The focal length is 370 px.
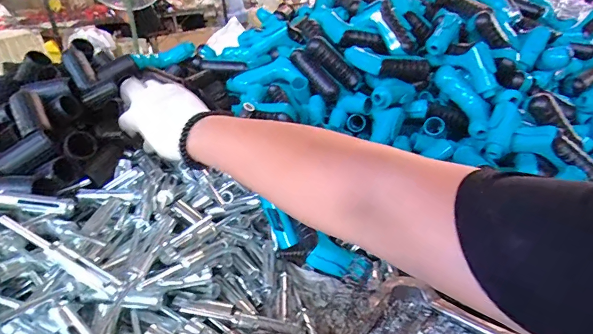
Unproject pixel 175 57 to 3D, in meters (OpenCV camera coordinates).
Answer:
(-0.238, -0.214, 0.735)

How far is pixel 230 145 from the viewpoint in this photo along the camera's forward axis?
0.39m

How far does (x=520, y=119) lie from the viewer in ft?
1.90

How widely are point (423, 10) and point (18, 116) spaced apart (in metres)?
0.72

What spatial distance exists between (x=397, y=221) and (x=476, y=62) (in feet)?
1.56

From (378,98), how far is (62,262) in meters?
0.46

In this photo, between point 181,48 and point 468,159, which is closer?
point 468,159

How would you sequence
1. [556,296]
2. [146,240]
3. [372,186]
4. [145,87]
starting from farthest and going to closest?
1. [145,87]
2. [146,240]
3. [372,186]
4. [556,296]

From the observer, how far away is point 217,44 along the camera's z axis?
1.94m

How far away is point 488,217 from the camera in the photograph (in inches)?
9.12

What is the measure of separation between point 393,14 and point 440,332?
1.710 feet

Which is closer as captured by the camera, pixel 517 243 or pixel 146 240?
pixel 517 243

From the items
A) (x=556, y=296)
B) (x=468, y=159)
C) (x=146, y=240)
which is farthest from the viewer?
(x=468, y=159)

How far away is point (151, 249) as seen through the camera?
403mm

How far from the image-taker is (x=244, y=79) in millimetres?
686

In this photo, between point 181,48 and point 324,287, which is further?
point 181,48

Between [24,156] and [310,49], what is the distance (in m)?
0.43

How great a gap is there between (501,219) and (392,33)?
50.4 cm

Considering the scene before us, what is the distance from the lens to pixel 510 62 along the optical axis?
642mm

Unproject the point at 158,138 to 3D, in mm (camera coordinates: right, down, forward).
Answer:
(-170, -35, 460)

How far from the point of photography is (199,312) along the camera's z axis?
15.96 inches

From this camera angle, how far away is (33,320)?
0.34 meters

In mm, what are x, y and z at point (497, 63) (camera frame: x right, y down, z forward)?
(338, -174, 629)
